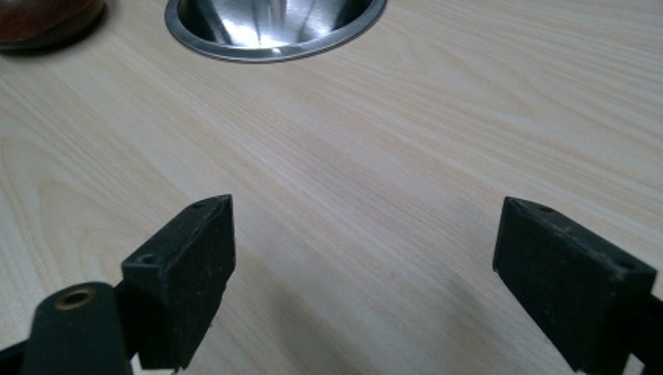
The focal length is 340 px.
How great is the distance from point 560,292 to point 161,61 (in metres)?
0.215

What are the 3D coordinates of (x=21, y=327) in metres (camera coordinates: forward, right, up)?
(0.113, -0.104, -0.047)

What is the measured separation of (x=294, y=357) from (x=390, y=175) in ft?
0.253

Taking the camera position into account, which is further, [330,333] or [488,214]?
[488,214]

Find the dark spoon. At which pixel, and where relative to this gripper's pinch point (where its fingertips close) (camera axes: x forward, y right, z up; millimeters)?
[47,19], offset (88, -177, 106)

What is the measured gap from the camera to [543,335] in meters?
0.104

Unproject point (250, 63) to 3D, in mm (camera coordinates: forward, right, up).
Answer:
(191, -45, 70)

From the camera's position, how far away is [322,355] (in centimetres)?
10.4

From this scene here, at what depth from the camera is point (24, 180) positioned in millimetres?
151

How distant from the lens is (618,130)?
150 mm

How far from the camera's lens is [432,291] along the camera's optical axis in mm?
114

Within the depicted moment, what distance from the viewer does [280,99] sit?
0.567 feet

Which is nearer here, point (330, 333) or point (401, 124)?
point (330, 333)

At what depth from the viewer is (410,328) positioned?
0.352ft

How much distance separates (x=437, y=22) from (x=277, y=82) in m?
0.106

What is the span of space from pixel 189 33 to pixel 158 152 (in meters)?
0.091

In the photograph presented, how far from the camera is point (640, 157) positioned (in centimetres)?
14.1

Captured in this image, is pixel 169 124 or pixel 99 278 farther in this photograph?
pixel 169 124
